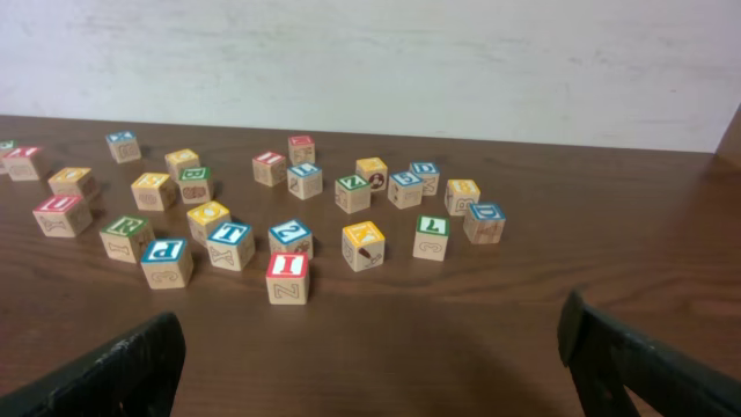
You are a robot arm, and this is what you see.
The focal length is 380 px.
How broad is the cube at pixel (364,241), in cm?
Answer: around 4.0 cm
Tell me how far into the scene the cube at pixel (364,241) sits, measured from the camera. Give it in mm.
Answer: around 329 mm
